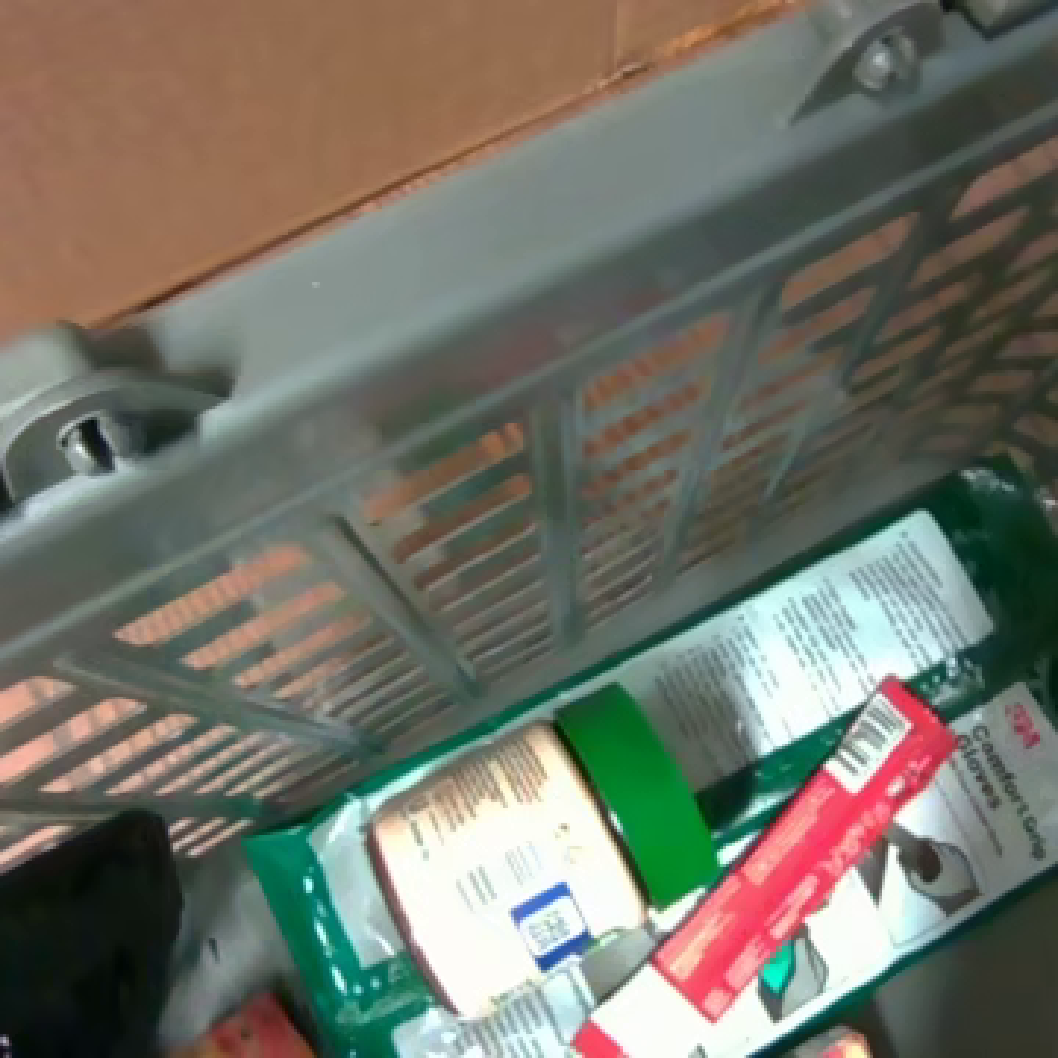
Query: In screen terms, is the jar up or down from the green packet?
Result: down
Query: The jar wider than 4.2 inches?
Result: no
Query: To bring the green packet to the jar, is the motion to the right or to the left in the image?
Result: left
